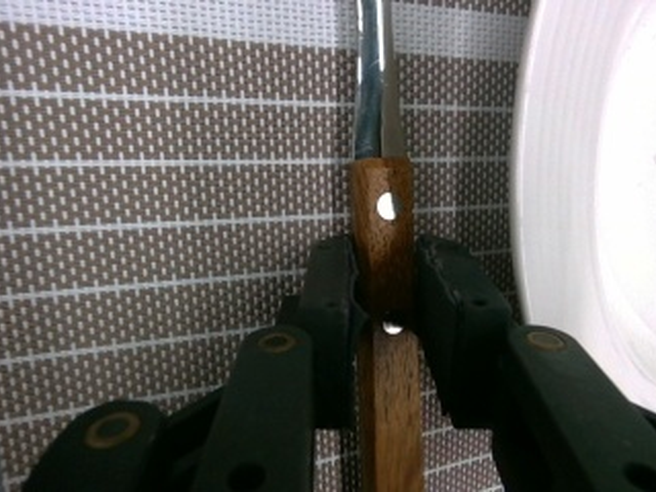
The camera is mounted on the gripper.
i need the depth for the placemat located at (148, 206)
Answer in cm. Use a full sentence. Seen from the camera, the placemat located at (148, 206) lies at a depth of 9.3 cm.
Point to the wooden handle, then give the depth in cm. (384, 210), 8.1 cm
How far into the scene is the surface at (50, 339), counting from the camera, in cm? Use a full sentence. The distance from the camera to the surface at (50, 339) is 9.2 cm.
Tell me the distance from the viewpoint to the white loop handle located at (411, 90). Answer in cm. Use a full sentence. I can't answer that: there isn't a white loop handle in the photo.
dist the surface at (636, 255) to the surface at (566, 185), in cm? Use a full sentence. Taking depth into account, the surface at (636, 255) and the surface at (566, 185) are 6.6 cm apart.
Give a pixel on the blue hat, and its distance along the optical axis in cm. I don't see any blue hat in this image.
